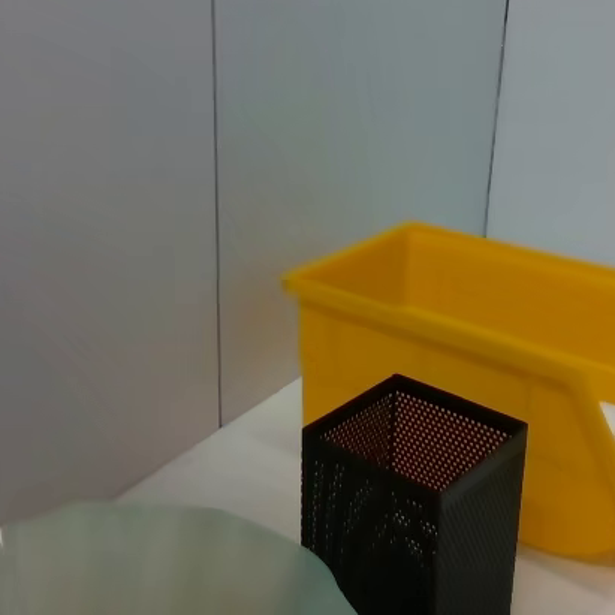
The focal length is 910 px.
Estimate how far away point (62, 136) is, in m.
0.449
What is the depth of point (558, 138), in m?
0.841
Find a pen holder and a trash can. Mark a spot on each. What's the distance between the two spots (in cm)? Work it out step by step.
Pen holder: at (416, 511), depth ≈ 36.0 cm
Trash can: at (499, 347), depth ≈ 45.8 cm
Gap across the image ≈ 7.6 cm
Depth gap = 45.8 − 36.0 = 9.8 cm
Distance = √(gap across the image² + depth gap²) = √(7.6² + 9.8²) = 12.4 cm
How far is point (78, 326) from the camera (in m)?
0.487
